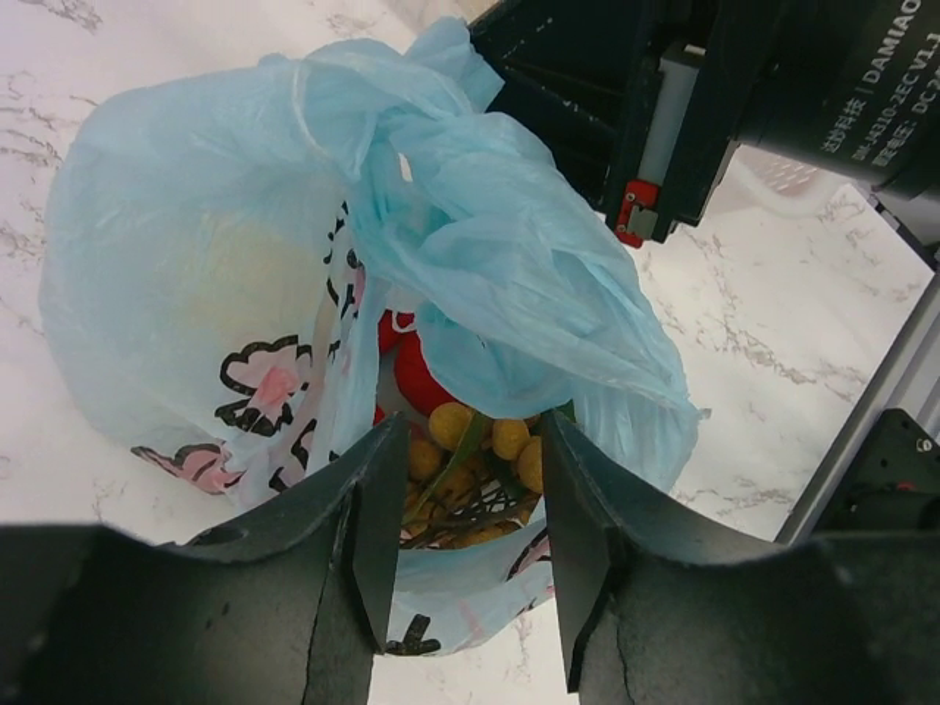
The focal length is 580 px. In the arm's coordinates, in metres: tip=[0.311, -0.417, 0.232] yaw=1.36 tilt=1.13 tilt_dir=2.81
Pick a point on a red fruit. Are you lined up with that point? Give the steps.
Red fruit: pixel (419, 388)
Where the gripper would land, going straight down: (390, 466)
Error right in the picture ≈ 0.011 m
Error up in the picture ≈ 0.042 m
Picture right, in the arm's axes = (cos(yaw), sin(yaw)) = (cos(1.36), sin(1.36)) = (0.209, 0.978)
Picture up, in the arm's axes = (-sin(yaw), cos(yaw)) = (-0.978, 0.209)
Move = error right × picture right + error up × picture up = 0.011 × (0.209, 0.978) + 0.042 × (-0.978, 0.209) = (-0.039, 0.020) m
Target = tip + move = (0.311, -0.417) + (-0.039, 0.020) = (0.272, -0.397) m
Distance to move = √((-0.039)² + 0.020²) = 0.044 m
Lined up (within 0.02 m)? 0.044 ≥ 0.02, so no
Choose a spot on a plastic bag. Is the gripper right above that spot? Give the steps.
Plastic bag: pixel (240, 219)
Where the gripper would land, going straight down: (390, 466)
Error right in the picture ≈ -0.061 m
Error up in the picture ≈ 0.052 m
Picture right, in the arm's axes = (cos(yaw), sin(yaw)) = (cos(1.36), sin(1.36)) = (0.209, 0.978)
Picture up, in the arm's axes = (-sin(yaw), cos(yaw)) = (-0.978, 0.209)
Move = error right × picture right + error up × picture up = -0.061 × (0.209, 0.978) + 0.052 × (-0.978, 0.209) = (-0.064, -0.049) m
Target = tip + move = (0.311, -0.417) + (-0.064, -0.049) = (0.247, -0.466) m
Distance to move = √((-0.064)² + (-0.049)²) = 0.081 m
Lined up (within 0.02 m)? 0.081 ≥ 0.02, so no
